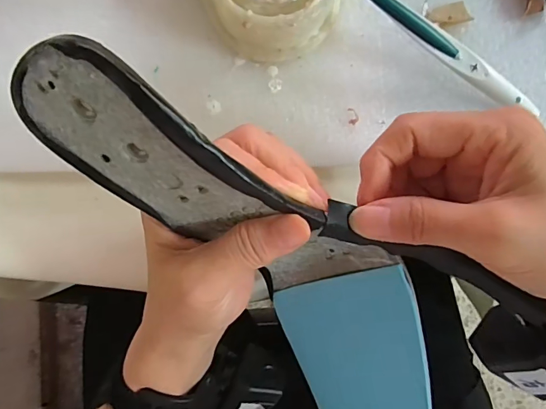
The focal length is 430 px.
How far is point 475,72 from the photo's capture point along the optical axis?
9.79 inches

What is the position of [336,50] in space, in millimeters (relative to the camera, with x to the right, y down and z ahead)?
(40, -98, 270)

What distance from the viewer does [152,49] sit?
10.56 inches

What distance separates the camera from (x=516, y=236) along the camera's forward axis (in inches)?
6.11

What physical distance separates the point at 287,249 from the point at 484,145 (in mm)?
87

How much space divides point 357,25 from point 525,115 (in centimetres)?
13.7

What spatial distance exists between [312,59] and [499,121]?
0.441 ft

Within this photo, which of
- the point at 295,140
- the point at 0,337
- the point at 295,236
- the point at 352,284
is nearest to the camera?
the point at 295,236

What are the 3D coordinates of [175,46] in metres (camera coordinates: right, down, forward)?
(-0.063, -0.102, 0.271)

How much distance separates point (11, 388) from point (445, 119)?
34.89 inches

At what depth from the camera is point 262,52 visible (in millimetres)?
261

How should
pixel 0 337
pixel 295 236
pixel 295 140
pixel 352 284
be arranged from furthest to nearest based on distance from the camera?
1. pixel 0 337
2. pixel 295 140
3. pixel 352 284
4. pixel 295 236

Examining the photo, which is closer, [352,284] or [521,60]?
[352,284]

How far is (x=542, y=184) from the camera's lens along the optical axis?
0.160 m

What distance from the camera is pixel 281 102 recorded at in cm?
26.7

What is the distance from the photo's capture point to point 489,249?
6.33 inches

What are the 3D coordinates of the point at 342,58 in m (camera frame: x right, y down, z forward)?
(0.043, -0.093, 0.270)

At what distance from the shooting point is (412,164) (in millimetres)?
200

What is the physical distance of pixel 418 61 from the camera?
0.884ft

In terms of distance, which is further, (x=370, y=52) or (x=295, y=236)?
(x=370, y=52)

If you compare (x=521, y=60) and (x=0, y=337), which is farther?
(x=0, y=337)

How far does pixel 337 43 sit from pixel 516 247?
0.170 meters

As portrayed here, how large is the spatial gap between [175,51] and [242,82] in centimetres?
4.8
